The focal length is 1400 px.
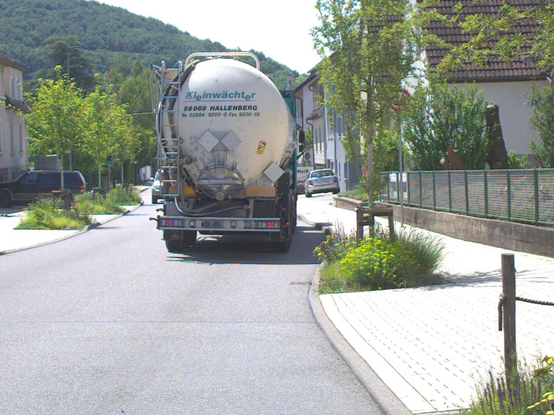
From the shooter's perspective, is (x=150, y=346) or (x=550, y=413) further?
(x=150, y=346)

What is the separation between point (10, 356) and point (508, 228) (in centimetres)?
1418

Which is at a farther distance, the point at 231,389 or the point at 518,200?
the point at 518,200

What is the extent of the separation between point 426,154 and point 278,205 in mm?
16927

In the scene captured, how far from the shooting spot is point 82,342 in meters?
13.4

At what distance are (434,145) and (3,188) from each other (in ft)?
95.0

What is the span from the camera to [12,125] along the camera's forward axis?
7050cm

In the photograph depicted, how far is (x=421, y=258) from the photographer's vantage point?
1896 cm

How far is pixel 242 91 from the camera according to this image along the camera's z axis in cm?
2568

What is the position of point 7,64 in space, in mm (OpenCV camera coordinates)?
(-13527, -7162, 69910)

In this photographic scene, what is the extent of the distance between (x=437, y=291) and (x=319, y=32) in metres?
4.14

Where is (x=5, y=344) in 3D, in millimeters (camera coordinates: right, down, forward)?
(-2607, 1304, 13354)

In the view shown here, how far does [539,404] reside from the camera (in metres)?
7.77

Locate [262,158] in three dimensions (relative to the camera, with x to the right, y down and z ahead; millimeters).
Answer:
(-268, -910, 25903)

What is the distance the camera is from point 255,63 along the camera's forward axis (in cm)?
2602

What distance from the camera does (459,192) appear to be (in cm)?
3063

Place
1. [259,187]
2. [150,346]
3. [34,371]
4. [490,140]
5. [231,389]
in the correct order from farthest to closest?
1. [490,140]
2. [259,187]
3. [150,346]
4. [34,371]
5. [231,389]

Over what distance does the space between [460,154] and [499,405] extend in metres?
32.3

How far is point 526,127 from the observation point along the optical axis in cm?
4648

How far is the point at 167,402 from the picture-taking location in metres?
9.66

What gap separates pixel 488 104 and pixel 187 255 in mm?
16775

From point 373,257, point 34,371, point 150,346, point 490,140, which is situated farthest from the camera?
point 490,140

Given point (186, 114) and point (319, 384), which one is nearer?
point (319, 384)
